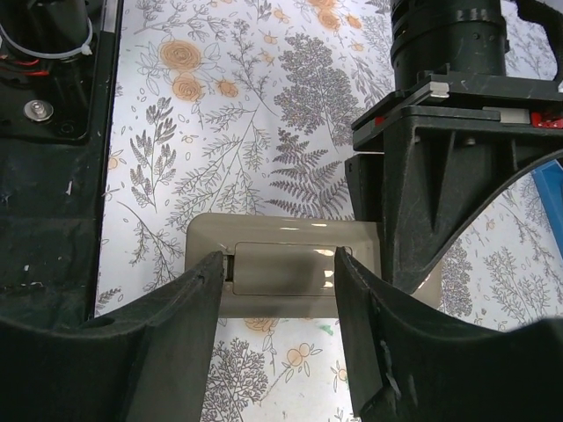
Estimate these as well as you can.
the surface at 33,275 distance from lens: 23.0 cm
camera-to-surface at 52,277 distance: 23.3 cm
the surface at 351,230 camera depth: 17.0 cm
the surface at 84,111 depth value: 28.1 cm
